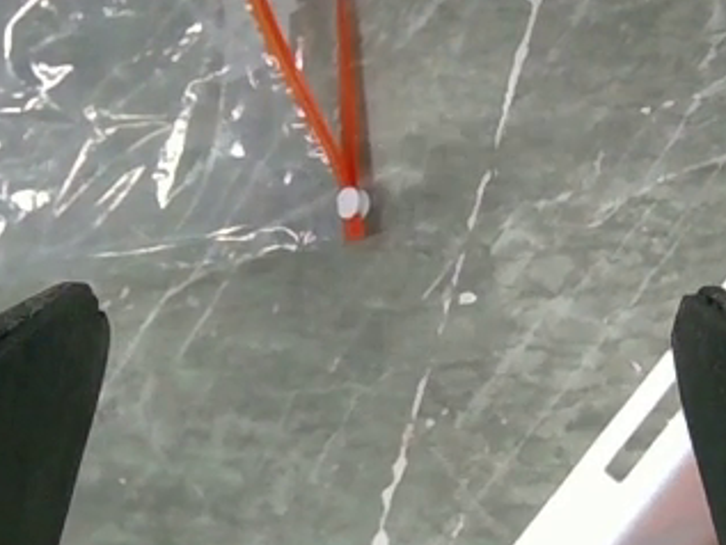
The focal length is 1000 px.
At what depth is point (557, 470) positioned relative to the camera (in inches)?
17.03

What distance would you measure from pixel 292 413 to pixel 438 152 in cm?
14.8

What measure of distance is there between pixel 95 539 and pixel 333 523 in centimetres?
13.9

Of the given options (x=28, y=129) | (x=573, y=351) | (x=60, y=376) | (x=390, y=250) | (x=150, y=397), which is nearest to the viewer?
(x=60, y=376)

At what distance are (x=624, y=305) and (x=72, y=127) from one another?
0.361 metres

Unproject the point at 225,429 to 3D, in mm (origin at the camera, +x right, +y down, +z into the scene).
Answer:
(-68, 78, 514)

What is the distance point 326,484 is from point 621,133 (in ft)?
0.708

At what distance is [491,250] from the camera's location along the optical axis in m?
0.472

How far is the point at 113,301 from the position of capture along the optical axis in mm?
567

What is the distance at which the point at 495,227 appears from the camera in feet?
1.553

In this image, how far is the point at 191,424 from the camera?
524 millimetres

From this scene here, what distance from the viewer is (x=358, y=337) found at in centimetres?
49.3

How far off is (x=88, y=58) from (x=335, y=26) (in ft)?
0.584

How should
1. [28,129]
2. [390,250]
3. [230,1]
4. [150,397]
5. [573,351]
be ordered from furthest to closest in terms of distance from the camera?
[28,129], [230,1], [150,397], [390,250], [573,351]

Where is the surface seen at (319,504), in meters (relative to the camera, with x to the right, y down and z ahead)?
(-0.020, 0.108, 0.481)

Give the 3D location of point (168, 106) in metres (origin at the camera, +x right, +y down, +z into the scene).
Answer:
(-0.114, -0.099, 0.587)

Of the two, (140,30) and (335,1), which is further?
(140,30)

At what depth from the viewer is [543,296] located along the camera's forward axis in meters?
0.454

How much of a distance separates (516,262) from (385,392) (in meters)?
0.088

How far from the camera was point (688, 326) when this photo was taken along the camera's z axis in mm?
138

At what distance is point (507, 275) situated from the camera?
1.524ft

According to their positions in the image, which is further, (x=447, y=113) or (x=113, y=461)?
(x=113, y=461)
